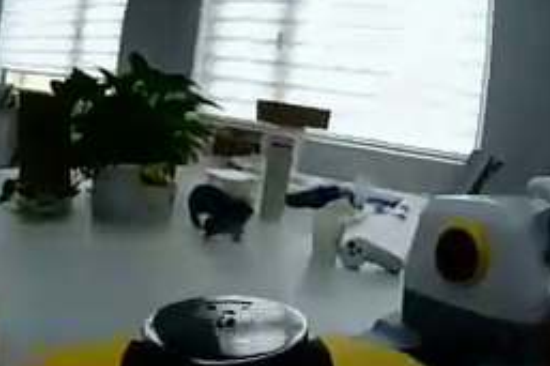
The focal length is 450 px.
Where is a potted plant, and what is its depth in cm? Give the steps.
Pixel: (138, 127)
Opposite edges: (71, 155), (205, 124)
Apparent size = sqrt((205 - 71)^2 + (155 - 124)^2) = 138 px
Real size ≈ 30.9 cm
Distance from the camera = focal length * real size / apparent size = 450 * 30.9 / 138 = 100.8 cm
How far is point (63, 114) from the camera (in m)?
1.031
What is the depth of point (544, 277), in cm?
13.2
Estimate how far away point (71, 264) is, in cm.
68.2
